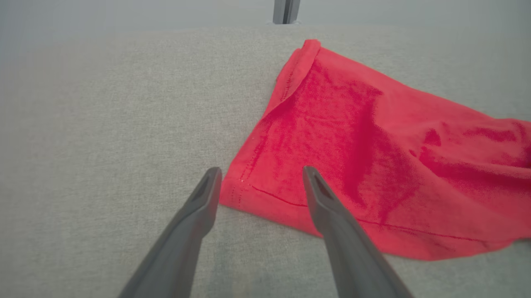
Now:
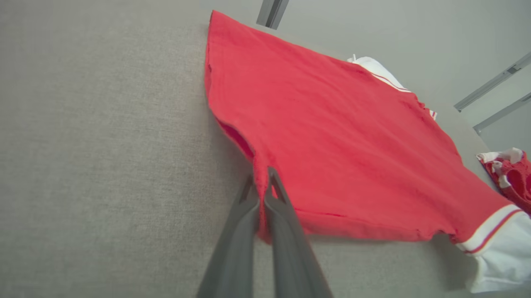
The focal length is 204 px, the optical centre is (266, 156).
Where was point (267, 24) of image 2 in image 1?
[284, 18]
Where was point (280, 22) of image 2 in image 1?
[298, 12]
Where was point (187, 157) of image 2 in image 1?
[257, 252]
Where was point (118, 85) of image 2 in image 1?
[155, 172]
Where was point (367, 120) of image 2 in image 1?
[469, 122]
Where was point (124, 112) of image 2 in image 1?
[170, 209]
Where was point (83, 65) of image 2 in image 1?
[113, 157]
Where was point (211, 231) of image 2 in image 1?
out of view
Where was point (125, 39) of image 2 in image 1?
[149, 106]
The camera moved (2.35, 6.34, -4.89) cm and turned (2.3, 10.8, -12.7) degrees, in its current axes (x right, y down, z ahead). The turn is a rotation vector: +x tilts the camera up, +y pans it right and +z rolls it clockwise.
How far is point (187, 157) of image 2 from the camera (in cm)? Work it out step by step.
Match in image 1: (257, 252)
Lens distortion: small
Corrected for the turn = (257, 252) rotated by (-2.3, -10.8, 12.7) degrees = (194, 257)
Disparity in y = 257 - 157 = 100 px
Pixels from centre = 257 - 156 = 101 px
Depth = (focal length * move down - pixels from centre * move ahead) / disparity = (204 * 6.34 - 101 * (-4.89)) / 100 = (1293.36 - (-493.89)) / 100 = 1787.25 / 100 = 17.9 cm
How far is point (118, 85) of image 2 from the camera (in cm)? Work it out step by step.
Match in image 1: (155, 172)
Lens distortion: small
Corrected for the turn = (155, 172) rotated by (-2.3, -10.8, 12.7) degrees = (97, 150)
Disparity in y = 150 - 85 = 65 px
Pixels from centre = 150 - 156 = -6 px
Depth = (focal length * move down - pixels from centre * move ahead) / disparity = (204 * 6.34 - (-6) * (-4.89)) / 65 = (1293.36 - 29.34) / 65 = 1264.02 / 65 = 19.4 cm
